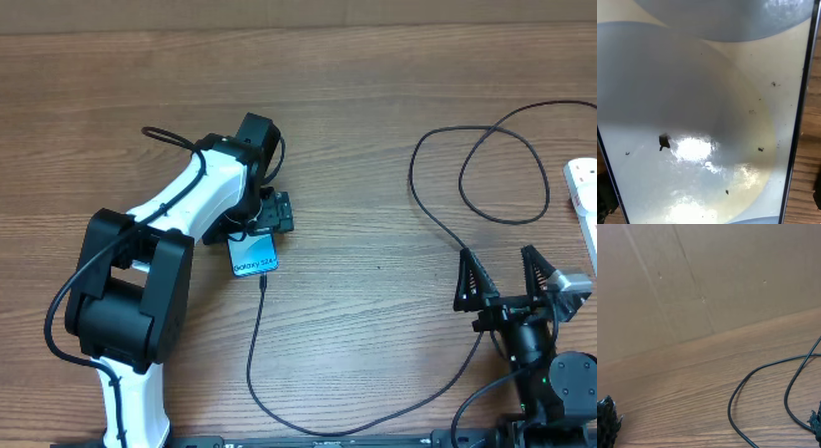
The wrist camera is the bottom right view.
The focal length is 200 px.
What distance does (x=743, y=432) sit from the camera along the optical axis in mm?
302

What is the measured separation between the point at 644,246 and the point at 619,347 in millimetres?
382

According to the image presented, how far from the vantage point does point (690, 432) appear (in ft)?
1.126

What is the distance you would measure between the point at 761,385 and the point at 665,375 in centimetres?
27.3

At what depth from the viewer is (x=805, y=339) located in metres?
0.448

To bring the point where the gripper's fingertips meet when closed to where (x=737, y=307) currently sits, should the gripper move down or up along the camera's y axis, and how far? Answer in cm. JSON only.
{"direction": "up", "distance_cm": 12.3}

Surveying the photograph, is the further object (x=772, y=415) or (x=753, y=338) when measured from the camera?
(x=753, y=338)

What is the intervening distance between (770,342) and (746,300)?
0.164 metres

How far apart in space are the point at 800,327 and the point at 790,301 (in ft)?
0.351

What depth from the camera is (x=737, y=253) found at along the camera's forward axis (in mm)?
548

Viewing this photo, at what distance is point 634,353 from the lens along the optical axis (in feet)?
2.540

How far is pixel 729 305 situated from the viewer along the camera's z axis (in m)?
0.619

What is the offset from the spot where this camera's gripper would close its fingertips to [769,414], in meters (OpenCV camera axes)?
(0.090, 0.089, 0.216)

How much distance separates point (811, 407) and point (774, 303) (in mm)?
360

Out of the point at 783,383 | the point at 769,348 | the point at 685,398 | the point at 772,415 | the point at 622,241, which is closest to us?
the point at 772,415

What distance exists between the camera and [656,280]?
0.630 meters

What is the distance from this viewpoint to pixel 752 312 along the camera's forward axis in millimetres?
614

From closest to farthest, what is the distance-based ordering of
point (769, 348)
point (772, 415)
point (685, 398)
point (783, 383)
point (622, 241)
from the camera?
point (772, 415), point (783, 383), point (685, 398), point (769, 348), point (622, 241)

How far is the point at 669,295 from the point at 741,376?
36.4cm

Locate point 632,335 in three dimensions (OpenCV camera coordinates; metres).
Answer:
(-0.272, -0.001, 0.739)

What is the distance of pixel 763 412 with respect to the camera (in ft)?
1.048

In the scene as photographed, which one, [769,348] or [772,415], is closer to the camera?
[772,415]

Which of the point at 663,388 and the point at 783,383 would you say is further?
the point at 663,388

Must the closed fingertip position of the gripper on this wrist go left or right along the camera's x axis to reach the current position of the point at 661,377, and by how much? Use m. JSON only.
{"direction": "left", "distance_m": 0.131}

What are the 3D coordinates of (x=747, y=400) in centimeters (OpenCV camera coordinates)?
(6.9, 11.5, 35.3)

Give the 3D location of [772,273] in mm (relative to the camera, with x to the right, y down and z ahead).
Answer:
(177, -173, 554)

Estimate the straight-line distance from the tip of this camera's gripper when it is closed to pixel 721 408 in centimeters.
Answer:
28.5
